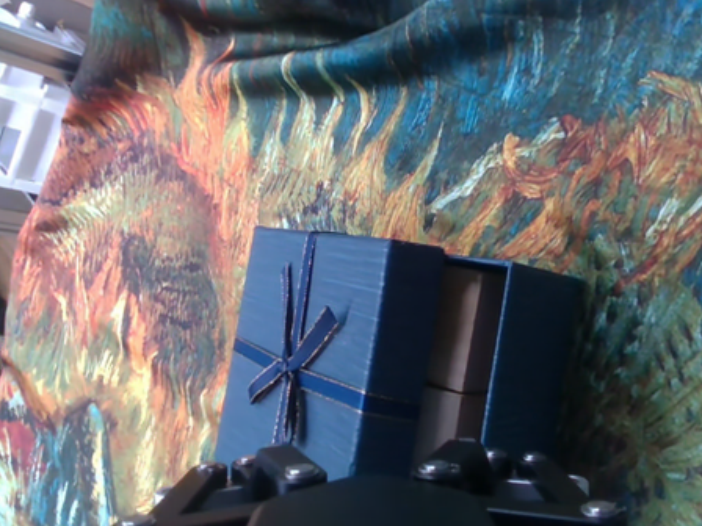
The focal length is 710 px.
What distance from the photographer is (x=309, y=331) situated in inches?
14.05

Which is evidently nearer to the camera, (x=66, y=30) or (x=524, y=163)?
(x=524, y=163)

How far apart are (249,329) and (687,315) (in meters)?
0.24

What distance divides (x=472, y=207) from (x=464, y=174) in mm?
21

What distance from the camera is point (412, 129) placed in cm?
44.7

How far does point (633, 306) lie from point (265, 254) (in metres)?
0.21

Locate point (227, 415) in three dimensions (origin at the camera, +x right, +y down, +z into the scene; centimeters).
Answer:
(-7.3, 9.1, 42.7)

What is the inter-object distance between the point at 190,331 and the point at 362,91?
24.0 cm

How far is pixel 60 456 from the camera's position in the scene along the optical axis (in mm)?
686

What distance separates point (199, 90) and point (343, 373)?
0.35 meters

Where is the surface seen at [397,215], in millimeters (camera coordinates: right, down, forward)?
(29, -30, 448)

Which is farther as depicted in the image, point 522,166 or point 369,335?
point 522,166

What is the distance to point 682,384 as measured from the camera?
321mm

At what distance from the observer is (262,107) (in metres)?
0.55

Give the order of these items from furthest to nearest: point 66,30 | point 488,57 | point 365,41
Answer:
point 66,30 → point 365,41 → point 488,57

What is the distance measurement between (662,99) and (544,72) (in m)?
0.07

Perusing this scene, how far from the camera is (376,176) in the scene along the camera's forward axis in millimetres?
463

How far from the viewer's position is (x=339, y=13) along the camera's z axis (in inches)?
17.88

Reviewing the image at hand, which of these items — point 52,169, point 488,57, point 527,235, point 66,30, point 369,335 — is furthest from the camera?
point 66,30

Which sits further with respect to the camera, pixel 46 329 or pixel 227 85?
pixel 46 329

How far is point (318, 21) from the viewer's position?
470 millimetres

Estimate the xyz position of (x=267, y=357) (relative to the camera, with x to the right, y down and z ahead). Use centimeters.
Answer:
(-4.7, 5.3, 39.7)

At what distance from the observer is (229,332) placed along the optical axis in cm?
54.4
